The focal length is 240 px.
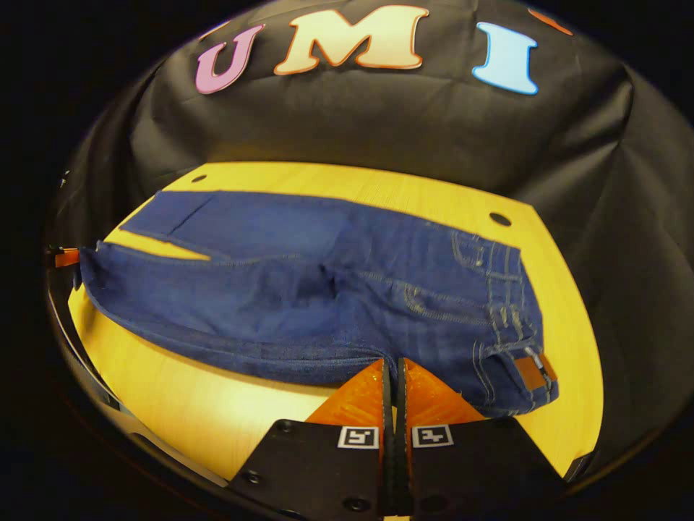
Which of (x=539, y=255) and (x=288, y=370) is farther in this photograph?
(x=539, y=255)

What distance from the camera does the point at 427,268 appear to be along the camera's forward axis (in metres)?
0.306

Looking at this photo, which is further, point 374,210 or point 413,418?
point 374,210

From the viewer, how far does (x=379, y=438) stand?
60 millimetres

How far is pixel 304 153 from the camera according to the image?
1.916ft

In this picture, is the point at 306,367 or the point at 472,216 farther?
the point at 472,216

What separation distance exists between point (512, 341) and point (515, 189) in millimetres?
545

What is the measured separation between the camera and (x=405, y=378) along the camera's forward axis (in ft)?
0.378

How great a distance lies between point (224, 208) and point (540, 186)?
813 millimetres

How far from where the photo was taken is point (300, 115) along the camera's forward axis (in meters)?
0.489

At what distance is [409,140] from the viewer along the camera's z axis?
0.493 m

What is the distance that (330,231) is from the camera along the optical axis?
36.2cm

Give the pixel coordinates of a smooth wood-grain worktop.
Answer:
(168, 398)

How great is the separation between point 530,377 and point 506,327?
0.082m

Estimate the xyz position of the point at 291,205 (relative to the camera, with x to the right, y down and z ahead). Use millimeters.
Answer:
(-107, -117, 421)

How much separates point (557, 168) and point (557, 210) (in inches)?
6.46

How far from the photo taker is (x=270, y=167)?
60.3 cm

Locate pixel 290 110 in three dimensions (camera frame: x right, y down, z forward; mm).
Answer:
(-172, -439, 479)
